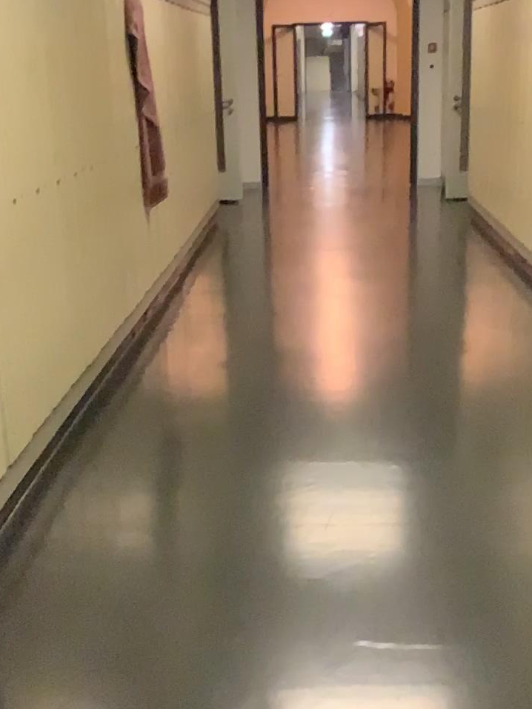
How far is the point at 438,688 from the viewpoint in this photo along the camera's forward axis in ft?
8.73

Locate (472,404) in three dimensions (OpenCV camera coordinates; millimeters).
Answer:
(840, 205, 4772)

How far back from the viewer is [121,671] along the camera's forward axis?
280 centimetres

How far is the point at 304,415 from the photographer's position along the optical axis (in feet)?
15.4

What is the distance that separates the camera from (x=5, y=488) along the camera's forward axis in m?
3.73

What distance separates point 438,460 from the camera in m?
4.14

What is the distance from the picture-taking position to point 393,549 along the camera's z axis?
135 inches

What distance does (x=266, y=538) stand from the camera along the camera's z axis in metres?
3.55

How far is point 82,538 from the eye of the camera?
360 cm

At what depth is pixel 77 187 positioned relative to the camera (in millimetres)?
4826
